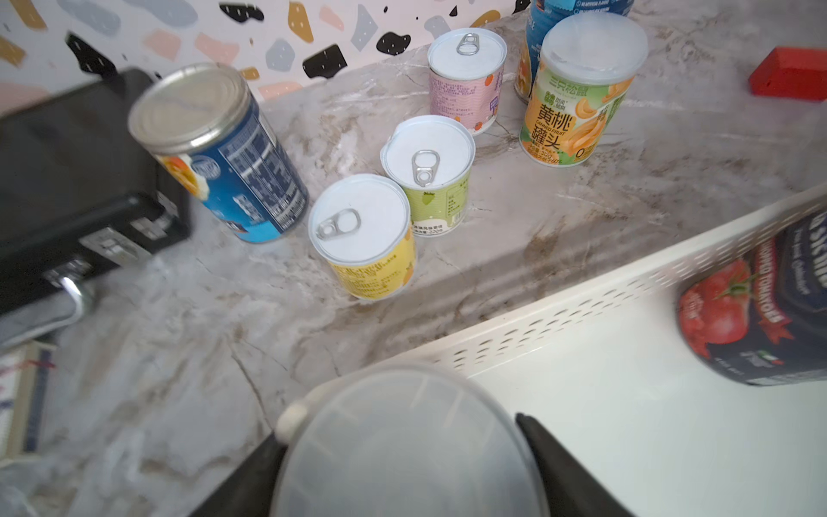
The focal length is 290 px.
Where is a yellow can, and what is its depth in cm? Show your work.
Pixel: (360, 214)
Opposite edges: (333, 183), (406, 284)
Apparent span = √((406 − 333)² + (284 − 183)²) = 125 px
Actual span ≈ 9.3 cm
Distance = focal length × actual span ÷ apparent span = 290 × 9.3 ÷ 125 = 21.6 cm
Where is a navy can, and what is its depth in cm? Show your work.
Pixel: (196, 119)
Opposite edges: (188, 190), (262, 115)
Apparent span = √((262 − 188)² + (190 − 115)²) = 105 px
Actual span ≈ 7.6 cm
Distance = focal length × actual span ÷ apparent span = 290 × 7.6 ÷ 105 = 21.0 cm
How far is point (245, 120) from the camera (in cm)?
20.5
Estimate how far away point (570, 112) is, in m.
0.236
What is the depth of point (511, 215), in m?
0.267
